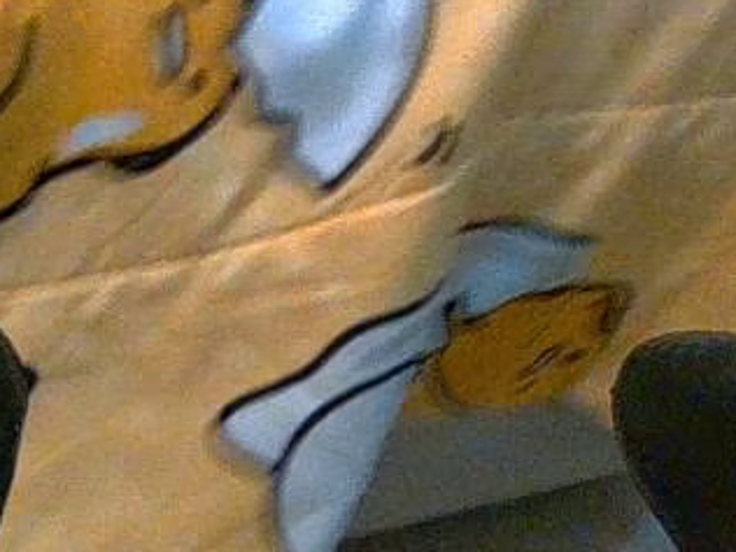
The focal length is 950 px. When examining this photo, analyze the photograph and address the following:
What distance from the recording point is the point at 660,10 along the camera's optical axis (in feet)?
1.497

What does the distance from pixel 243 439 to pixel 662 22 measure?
27.5 cm

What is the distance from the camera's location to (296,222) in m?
0.410

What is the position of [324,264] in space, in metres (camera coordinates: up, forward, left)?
(0.004, 0.408, 0.020)

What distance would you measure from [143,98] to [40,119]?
0.043 meters

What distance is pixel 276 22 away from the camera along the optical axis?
15.60 inches

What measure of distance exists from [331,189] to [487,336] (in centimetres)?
18.0

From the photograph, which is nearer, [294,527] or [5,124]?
[5,124]

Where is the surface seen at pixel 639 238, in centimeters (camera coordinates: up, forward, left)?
(2.0, 54.0, -14.6)

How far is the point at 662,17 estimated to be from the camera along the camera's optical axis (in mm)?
459

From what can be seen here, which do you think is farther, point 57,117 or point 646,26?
point 646,26

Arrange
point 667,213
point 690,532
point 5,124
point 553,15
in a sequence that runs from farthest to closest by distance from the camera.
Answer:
1. point 667,213
2. point 553,15
3. point 5,124
4. point 690,532

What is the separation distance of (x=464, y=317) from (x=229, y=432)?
6.40 inches

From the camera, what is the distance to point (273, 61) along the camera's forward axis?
0.399m

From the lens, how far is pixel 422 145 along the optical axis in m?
0.405

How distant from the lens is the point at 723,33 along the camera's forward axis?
1.566ft

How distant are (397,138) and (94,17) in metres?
0.135

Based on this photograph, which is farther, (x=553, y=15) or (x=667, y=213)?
(x=667, y=213)

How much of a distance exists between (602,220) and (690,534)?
0.433 m

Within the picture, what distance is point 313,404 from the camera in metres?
0.426

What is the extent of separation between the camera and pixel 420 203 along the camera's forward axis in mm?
409

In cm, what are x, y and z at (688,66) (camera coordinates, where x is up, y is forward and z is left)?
(10.1, 47.9, -15.3)

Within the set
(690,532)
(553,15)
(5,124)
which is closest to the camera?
(690,532)
